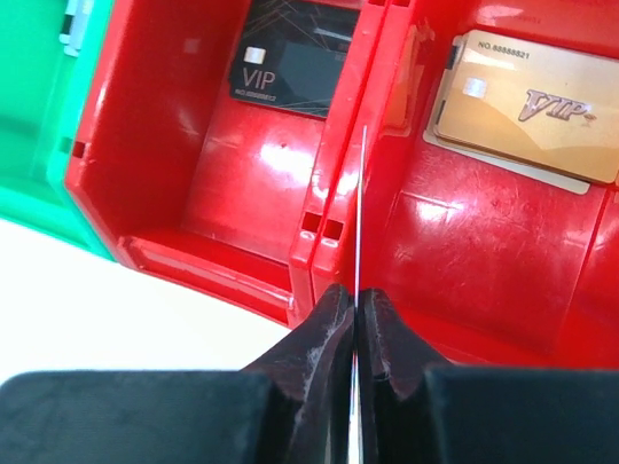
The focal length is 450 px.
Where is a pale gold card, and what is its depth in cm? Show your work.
Location: (554, 108)
Edge pixels: (527, 162), (557, 49)
Span in the image = √((557 - 527)² + (162 - 49)²) = 117 px
Real span ≈ 5.4 cm
Distance from the camera = focal length · real span / span in the image = 450 · 5.4 / 117 = 20.8 cm
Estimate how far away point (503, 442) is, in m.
0.030
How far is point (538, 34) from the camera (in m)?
0.206
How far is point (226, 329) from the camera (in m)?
0.259
